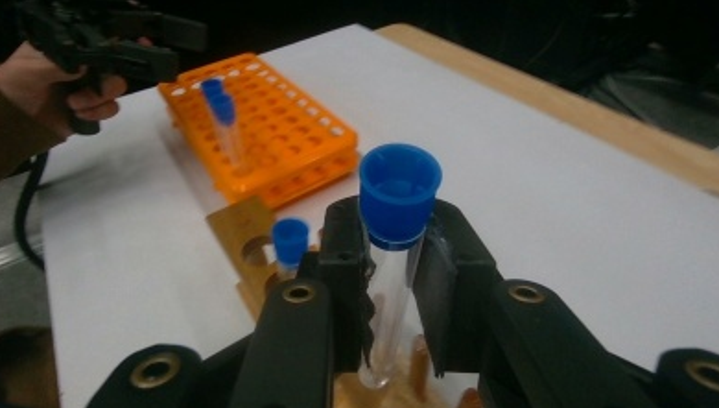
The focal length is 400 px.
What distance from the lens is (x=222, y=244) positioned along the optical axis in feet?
0.722

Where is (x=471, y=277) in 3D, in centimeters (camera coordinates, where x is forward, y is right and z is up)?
(7.4, 2.0, -1.4)

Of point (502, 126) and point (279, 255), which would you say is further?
point (502, 126)

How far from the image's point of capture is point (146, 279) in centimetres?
31.1

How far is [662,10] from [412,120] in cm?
186.4

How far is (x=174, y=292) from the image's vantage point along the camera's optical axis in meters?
0.300

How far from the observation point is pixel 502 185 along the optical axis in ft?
1.216

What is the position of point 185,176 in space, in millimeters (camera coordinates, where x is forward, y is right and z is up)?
(404, -177, 28)

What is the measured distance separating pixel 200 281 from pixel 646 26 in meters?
2.119

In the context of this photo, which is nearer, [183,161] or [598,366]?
[598,366]

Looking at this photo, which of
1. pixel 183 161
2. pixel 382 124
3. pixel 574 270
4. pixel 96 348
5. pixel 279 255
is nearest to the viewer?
pixel 279 255

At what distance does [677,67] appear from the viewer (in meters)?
1.562

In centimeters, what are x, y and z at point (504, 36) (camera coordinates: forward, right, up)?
(155.2, 55.4, 64.3)

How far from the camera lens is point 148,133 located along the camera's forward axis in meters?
0.465

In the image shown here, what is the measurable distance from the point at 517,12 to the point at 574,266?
1451 mm

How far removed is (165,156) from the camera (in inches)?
16.95

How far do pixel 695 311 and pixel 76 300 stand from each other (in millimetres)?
443

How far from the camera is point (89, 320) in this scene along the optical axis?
285 mm

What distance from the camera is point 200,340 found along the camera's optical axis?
0.270 meters

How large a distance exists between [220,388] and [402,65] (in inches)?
21.79

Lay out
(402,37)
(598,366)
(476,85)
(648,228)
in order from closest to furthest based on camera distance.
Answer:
(598,366) → (648,228) → (476,85) → (402,37)

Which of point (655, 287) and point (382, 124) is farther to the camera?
point (382, 124)

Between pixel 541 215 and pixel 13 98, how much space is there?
1.454 ft
